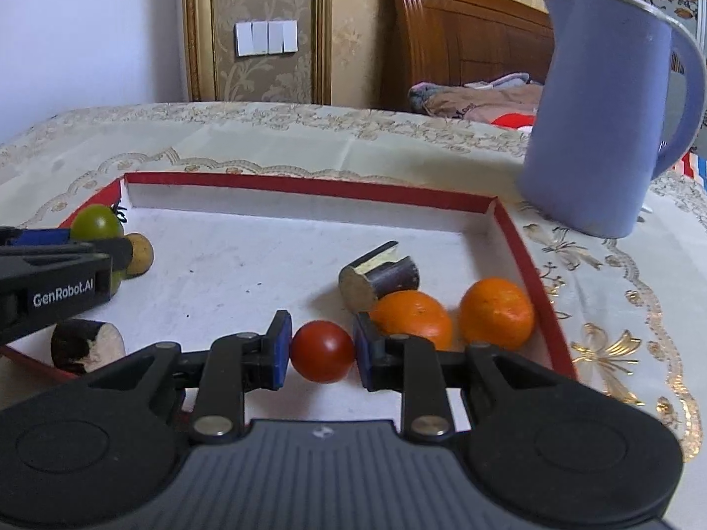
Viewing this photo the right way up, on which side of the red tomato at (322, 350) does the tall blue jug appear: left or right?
right
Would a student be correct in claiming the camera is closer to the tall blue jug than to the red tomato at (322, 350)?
no
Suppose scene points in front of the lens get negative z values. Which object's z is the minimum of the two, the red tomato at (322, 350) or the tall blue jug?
the tall blue jug
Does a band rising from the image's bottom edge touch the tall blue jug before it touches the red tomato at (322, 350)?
no
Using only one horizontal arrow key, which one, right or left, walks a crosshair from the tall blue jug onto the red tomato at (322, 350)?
left
